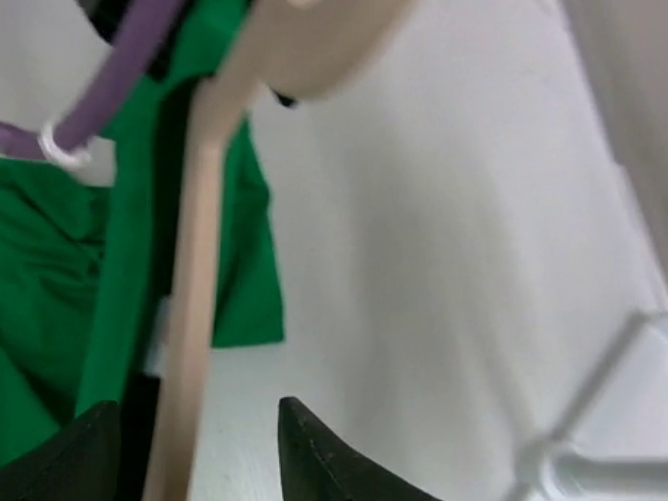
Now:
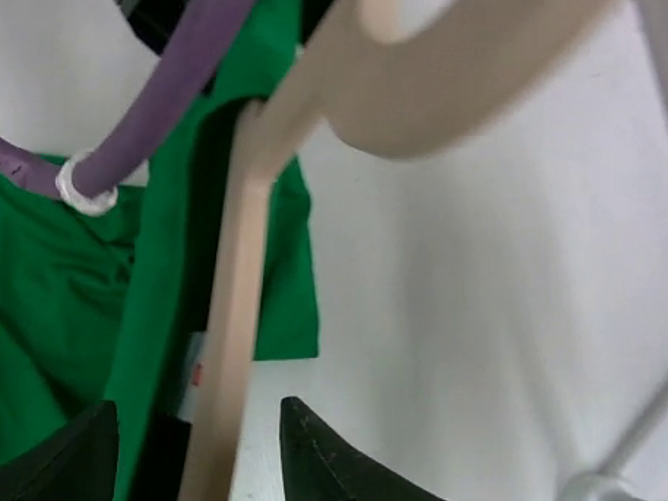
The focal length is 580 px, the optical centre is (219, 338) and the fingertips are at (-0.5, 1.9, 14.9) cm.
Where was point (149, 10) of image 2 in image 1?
[109, 7]
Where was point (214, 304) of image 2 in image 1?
[175, 282]
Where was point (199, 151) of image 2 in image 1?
[160, 132]
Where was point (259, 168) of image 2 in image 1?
[211, 133]
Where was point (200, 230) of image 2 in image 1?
[164, 207]
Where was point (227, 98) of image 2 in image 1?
[181, 77]
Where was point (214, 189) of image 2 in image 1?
[175, 165]
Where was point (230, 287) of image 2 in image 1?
[189, 257]
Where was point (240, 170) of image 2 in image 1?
[195, 139]
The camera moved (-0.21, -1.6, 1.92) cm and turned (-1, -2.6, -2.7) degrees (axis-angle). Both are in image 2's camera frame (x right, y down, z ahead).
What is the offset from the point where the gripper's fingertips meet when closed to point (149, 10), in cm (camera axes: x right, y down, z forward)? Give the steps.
Same point in image 1: (109, 7)
Lens distortion: small, but there's too little parallax to triangulate reliably
Depth by eye ~ 21.1 cm
Right of the camera ~ -2.6 cm
Down from the camera ~ -12.1 cm
From the fingertips = (right, down, depth) - fingertips = (-2.6, -12.1, 21.1) - (-0.5, 1.9, 14.9) = (-2.1, -14.0, 6.2) cm
Between the fingers? no
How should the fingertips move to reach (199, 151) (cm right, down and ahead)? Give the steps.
Same point in image 1: (160, 132)
Lens distortion: small
With the camera's turn undone = (160, 132) rotated by (1, 2.6, 2.7) degrees = (196, 119)
Shift in y = 119 - 151 = -32 px
Pixels from centre = 119 - 338 = -219 px
Depth = (focal length * move down - pixels from centre * move ahead) / shift = (580 * (-1.6) - (-219) * 1.92) / (-32) = (-928 - (-420.48)) / (-32) = -507.52 / (-32) = 15.9 cm
Right of the camera = (x - centre x) * depth / focal length = (199 - 219) * 15.9 / 580 = -0.5 cm
Down from the camera = (y - centre y) * depth / focal length = (151 - 338) * 15.9 / 580 = -5.1 cm
From the fingertips = (right, down, depth) - fingertips = (-0.5, -5.1, 15.9) - (-0.5, 1.9, 14.9) = (0.0, -7.0, 1.0) cm
Between the fingers? no
